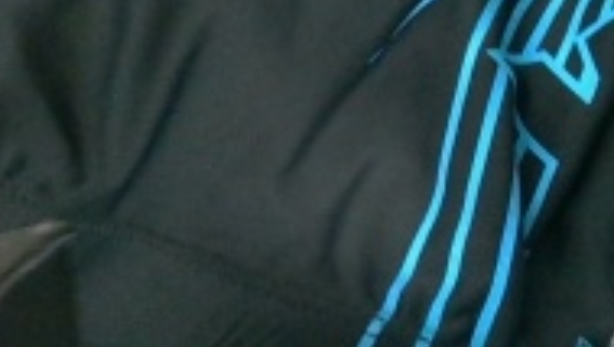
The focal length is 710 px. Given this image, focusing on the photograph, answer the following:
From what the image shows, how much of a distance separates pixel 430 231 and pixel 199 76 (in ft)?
0.280

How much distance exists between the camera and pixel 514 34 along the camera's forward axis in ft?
0.436

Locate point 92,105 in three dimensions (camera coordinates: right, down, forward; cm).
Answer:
(-5.7, -1.8, 19.0)

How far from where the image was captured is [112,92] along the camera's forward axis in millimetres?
190

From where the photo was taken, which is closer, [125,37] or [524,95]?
[524,95]

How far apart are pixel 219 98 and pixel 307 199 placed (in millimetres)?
44

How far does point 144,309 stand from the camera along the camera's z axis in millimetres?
140

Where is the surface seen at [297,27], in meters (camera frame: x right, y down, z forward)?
(-0.002, -0.037, 0.179)

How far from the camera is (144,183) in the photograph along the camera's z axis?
171mm

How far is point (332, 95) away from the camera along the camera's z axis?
0.159 meters

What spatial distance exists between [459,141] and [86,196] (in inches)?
3.68

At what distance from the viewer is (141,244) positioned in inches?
5.89

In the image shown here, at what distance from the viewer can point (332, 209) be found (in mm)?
142

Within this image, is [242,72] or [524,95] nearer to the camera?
[524,95]

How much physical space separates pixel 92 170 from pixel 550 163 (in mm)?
110

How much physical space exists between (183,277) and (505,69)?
7.4cm

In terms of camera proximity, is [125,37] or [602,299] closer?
[602,299]

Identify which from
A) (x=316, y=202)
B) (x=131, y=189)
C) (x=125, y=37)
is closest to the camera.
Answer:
(x=316, y=202)

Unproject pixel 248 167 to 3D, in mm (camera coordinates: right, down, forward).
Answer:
(-13, -1, 163)

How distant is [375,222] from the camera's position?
0.439ft

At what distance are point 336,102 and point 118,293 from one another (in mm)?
62

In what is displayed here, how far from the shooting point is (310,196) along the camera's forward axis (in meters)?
0.148

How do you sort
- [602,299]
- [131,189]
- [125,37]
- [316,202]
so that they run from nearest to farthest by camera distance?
[602,299] < [316,202] < [131,189] < [125,37]
